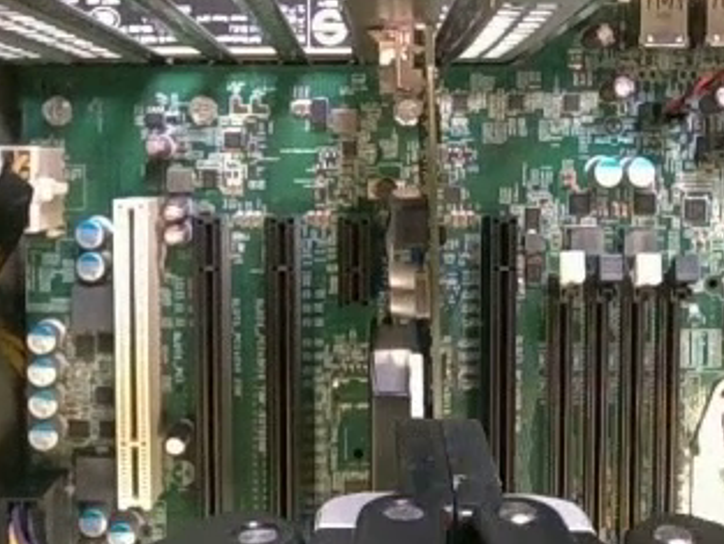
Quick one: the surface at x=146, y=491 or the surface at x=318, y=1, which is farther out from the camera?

The surface at x=146, y=491

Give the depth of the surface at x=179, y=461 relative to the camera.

26.6 centimeters

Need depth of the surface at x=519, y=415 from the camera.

26.6 centimeters

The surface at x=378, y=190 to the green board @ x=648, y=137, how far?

7.9 centimeters

